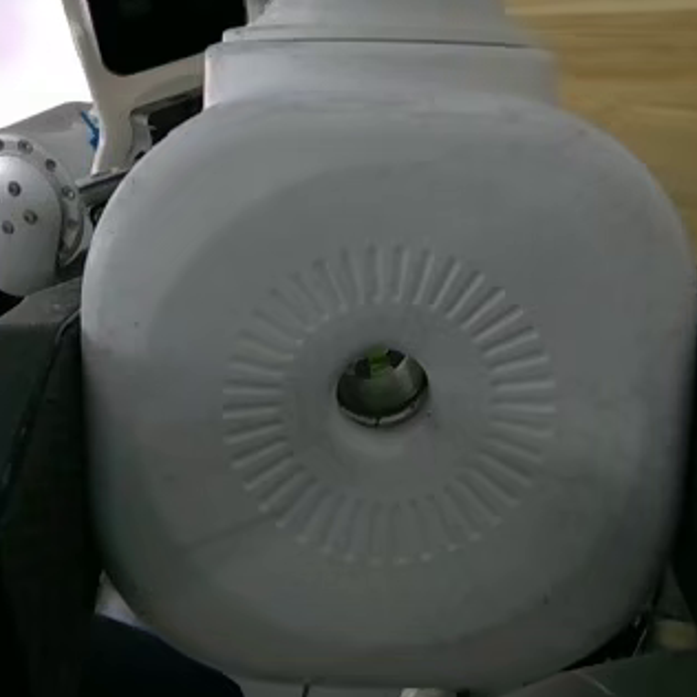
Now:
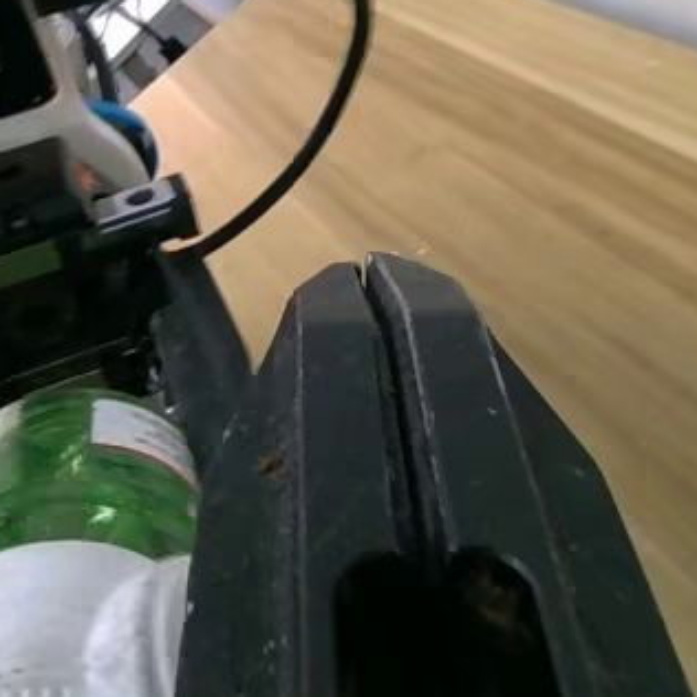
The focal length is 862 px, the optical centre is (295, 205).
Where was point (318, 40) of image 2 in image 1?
hidden
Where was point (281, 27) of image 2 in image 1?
hidden
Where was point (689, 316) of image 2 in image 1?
out of view
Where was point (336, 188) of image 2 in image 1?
hidden
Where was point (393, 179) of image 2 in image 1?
hidden
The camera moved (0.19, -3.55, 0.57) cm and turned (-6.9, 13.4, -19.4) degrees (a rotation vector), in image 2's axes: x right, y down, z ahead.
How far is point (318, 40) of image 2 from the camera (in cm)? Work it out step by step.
Same point in image 1: hidden, so can't triangulate
Estimated depth ~ 62.2 cm
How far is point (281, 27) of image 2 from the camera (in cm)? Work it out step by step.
Same point in image 1: hidden, so can't triangulate
Estimated depth ~ 66.6 cm
